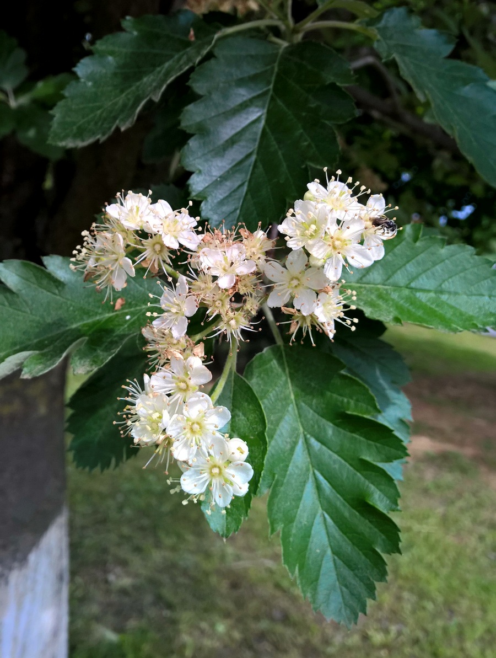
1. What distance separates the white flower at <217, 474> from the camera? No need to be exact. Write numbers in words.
Fifteen centimetres
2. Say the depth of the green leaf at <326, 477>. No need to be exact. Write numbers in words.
Seventeen centimetres
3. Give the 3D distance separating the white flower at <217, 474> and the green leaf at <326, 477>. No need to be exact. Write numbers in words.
Three centimetres
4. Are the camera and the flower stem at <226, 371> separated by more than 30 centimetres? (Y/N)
N
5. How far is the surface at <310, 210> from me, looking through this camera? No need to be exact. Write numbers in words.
Sixteen centimetres
